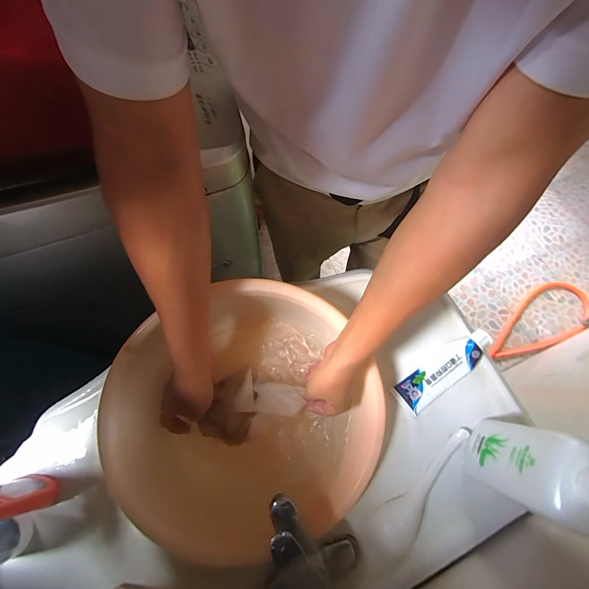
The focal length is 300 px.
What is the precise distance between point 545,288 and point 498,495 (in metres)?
1.33

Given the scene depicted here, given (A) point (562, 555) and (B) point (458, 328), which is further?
(B) point (458, 328)

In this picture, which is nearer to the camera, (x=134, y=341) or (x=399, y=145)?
(x=399, y=145)

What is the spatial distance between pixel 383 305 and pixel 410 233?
8.2 centimetres

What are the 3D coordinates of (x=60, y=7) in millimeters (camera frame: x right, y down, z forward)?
(-136, -167, 173)

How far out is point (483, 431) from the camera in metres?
0.42

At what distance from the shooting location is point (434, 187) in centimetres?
26.7

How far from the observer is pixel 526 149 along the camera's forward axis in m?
0.21

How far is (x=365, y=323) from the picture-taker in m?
0.34

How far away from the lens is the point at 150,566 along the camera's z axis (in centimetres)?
40.2

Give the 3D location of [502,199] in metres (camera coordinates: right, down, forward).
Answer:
(0.163, -0.074, 0.234)

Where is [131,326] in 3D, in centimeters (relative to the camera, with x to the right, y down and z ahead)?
(-37.5, 7.3, 68.9)

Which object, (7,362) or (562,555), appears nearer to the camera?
(562,555)

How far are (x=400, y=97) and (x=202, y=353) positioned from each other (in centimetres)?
33.6

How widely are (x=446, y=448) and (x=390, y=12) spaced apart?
1.680 ft

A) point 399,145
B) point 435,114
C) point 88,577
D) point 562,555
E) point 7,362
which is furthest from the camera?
point 7,362

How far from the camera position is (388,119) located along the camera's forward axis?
0.830 ft

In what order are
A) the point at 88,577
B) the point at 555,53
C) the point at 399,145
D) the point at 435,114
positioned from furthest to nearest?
1. the point at 88,577
2. the point at 399,145
3. the point at 435,114
4. the point at 555,53

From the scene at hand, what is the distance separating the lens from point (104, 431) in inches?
14.74

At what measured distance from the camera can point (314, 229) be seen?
600 millimetres

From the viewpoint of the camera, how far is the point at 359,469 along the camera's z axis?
0.42m

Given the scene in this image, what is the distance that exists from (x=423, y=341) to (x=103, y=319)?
0.65m

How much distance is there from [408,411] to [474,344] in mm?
148
